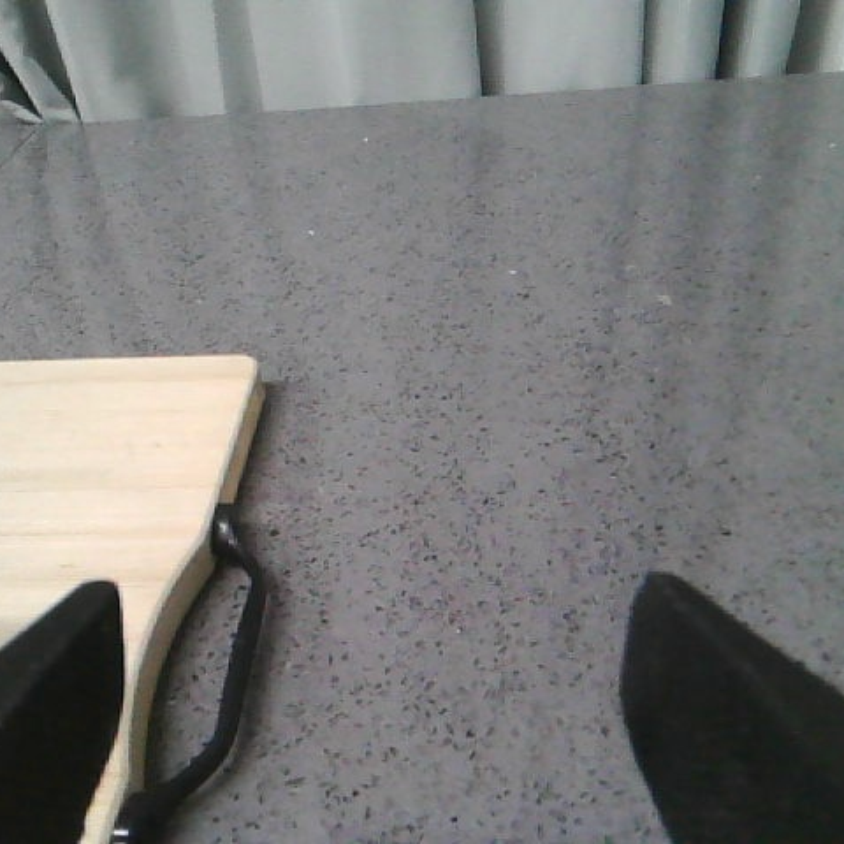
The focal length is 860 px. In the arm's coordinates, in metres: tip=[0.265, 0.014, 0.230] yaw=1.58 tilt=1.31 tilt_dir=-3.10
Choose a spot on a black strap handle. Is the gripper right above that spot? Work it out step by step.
Black strap handle: at (145, 813)
Going straight down, the gripper lands: below the image
Offset right in the image: about -0.070 m
Offset up in the image: about 0.034 m
Image right, in the arm's axes = (cos(yaw), sin(yaw)) = (cos(1.58), sin(1.58)) = (-0.009, 1.000)
Image up, in the arm's axes = (-sin(yaw), cos(yaw)) = (-1.000, -0.009)
Move = offset right * image right + offset up * image up = -0.070 * (-0.009, 1.000) + 0.034 * (-1.000, -0.009) = (-0.033, -0.070) m
Target = tip + move = (0.265, 0.014) + (-0.033, -0.070) = (0.232, -0.056) m
Distance to move = sqrt((-0.033)^2 + (-0.070)^2) = 0.077 m
Lined up (within 0.02 m)? 0.077 >= 0.02, so no
